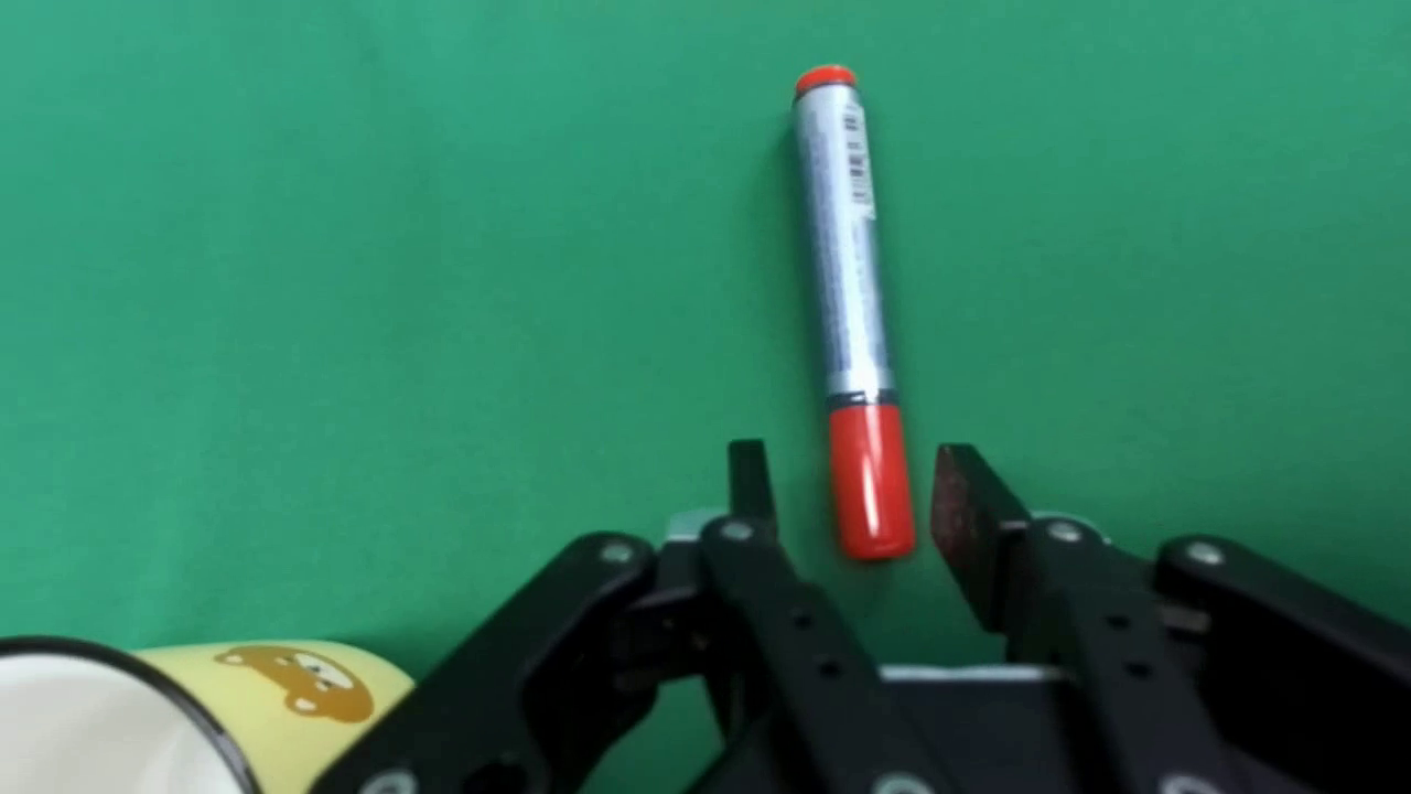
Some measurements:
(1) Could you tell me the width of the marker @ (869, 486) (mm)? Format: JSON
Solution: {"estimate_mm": 16}
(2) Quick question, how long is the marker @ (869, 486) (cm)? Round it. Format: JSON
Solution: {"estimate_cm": 13}
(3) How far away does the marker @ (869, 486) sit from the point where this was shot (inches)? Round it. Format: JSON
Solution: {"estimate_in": 8}
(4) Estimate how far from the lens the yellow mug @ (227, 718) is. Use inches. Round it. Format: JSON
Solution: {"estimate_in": 5}
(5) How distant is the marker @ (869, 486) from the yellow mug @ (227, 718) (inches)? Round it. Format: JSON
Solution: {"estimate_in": 6}
